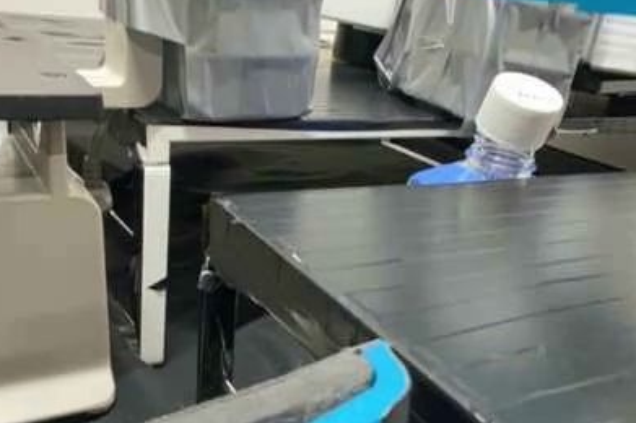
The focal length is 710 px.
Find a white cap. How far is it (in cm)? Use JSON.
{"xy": [522, 108], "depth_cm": 37.2}
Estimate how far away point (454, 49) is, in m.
0.481
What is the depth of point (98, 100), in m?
0.317
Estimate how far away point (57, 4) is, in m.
0.985
